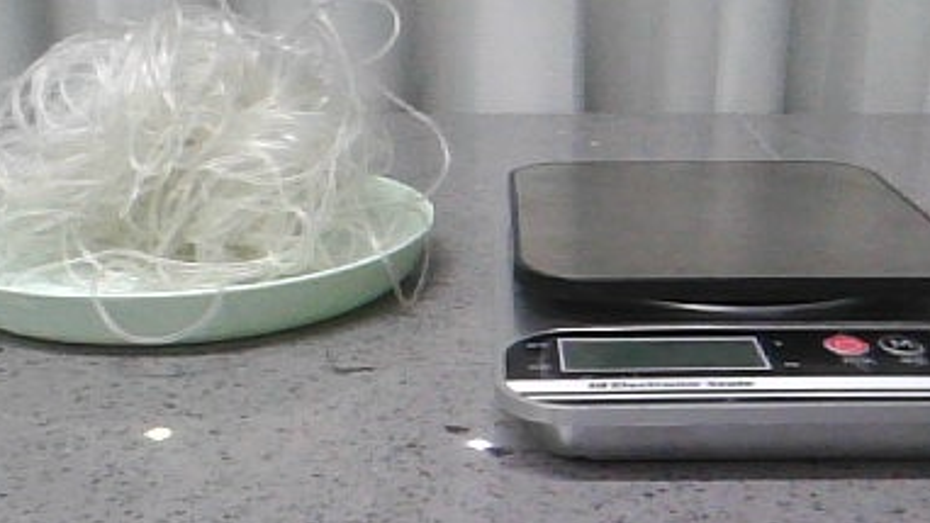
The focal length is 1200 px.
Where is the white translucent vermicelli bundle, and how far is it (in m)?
(130, 161), 0.411 m
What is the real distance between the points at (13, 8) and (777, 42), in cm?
49.5
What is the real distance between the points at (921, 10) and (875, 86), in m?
0.056
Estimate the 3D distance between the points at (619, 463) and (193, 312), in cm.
14.8
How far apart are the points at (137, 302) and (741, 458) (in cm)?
18.7
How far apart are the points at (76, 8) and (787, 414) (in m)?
0.700
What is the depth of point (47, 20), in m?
0.808
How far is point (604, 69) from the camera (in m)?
0.827
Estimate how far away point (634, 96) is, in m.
0.836
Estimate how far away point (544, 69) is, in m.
0.754
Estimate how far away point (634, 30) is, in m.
0.824
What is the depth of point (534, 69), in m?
0.755
